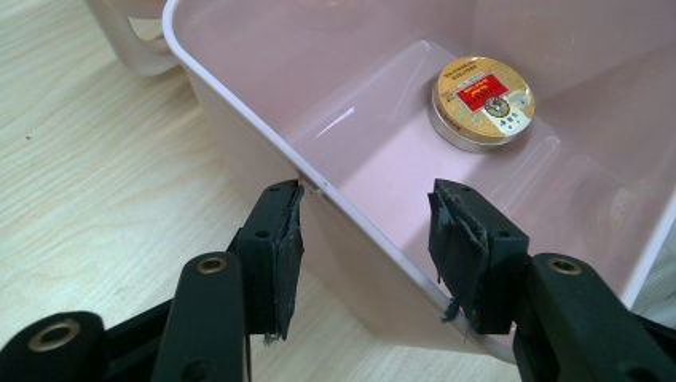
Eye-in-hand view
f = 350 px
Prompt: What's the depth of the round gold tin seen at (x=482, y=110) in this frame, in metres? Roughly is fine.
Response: Roughly 0.23m.

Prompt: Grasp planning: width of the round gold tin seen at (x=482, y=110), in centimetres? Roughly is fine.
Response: It's about 7cm across.

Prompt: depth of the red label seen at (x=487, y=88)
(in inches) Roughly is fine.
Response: Looks like 9in.

